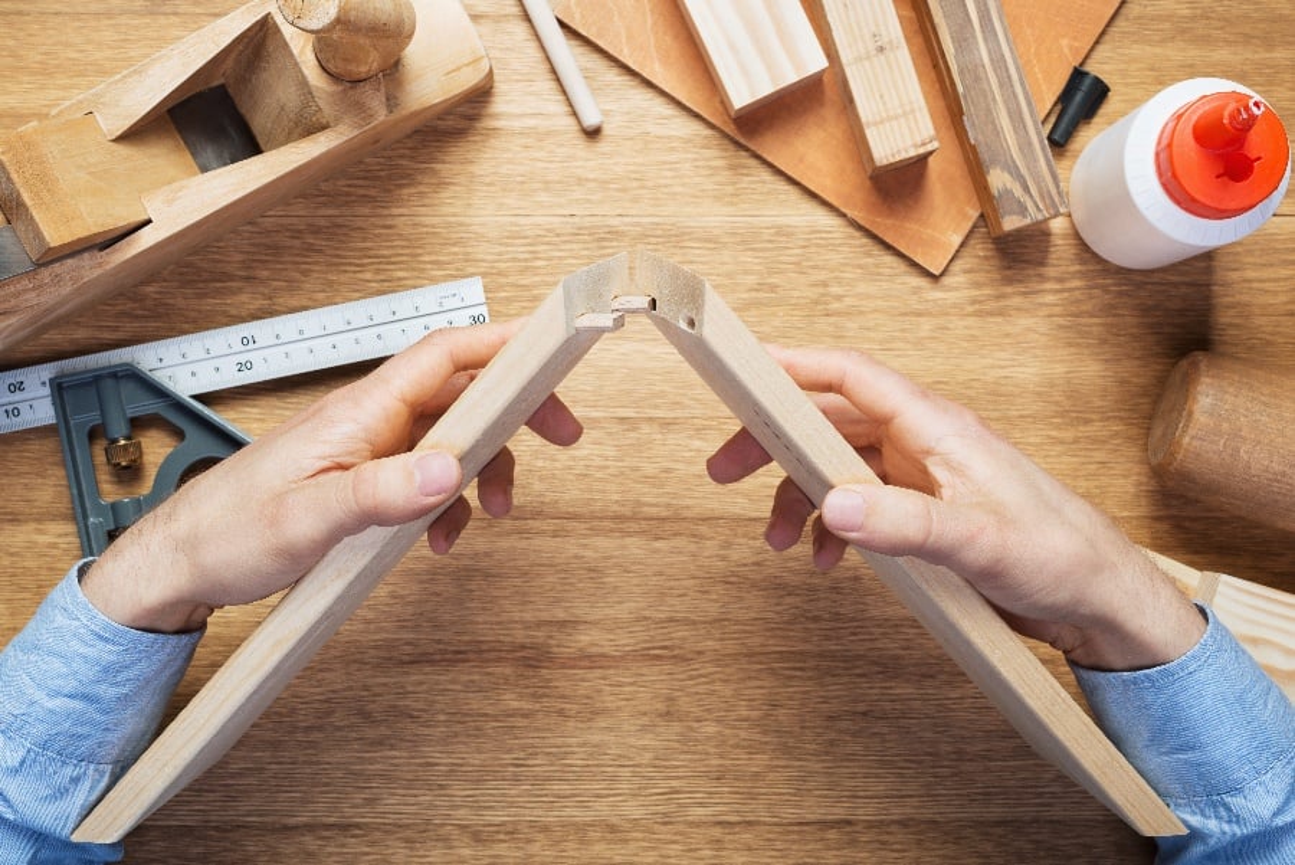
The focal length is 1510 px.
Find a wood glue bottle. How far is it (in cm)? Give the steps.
Position in the image: (1180, 176)
Opposite edges: (1077, 228), (1281, 121)
Size in the image = √((1281 − 1077)² + (228 − 121)²) = 230 px
Physical size ≈ 8.5 cm
Depth = focal length × physical size ÷ size in the image = 1510 × 8.5 ÷ 230 = 55.8 cm
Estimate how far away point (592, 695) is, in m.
0.588
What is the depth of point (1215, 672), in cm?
51.2
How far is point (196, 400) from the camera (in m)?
0.588
